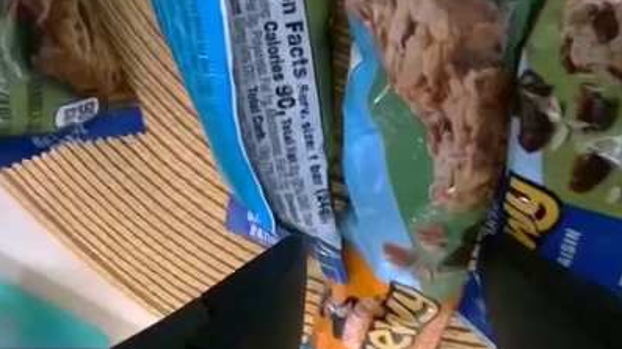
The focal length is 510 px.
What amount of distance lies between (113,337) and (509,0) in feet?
0.668

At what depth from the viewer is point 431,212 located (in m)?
0.097

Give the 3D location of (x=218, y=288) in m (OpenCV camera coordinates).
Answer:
(-0.014, 0.018, 0.080)

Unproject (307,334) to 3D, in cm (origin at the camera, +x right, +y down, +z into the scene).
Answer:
(-0.1, 4.0, 12.8)

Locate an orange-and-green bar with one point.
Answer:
(419, 89)

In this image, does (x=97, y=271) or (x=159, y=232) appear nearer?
(x=159, y=232)

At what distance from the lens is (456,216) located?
0.096m

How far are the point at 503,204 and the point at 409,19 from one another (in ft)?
0.136

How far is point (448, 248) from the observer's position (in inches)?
3.95

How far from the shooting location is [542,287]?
3.01 inches

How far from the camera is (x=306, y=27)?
0.098m

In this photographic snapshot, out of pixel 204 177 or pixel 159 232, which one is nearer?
pixel 204 177

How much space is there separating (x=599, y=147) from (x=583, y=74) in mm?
14

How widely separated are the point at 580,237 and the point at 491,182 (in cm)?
2.0

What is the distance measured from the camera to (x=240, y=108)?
0.104m

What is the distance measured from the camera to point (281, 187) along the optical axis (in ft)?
0.357

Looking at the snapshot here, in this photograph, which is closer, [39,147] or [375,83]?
[375,83]

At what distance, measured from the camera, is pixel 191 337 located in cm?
6.5
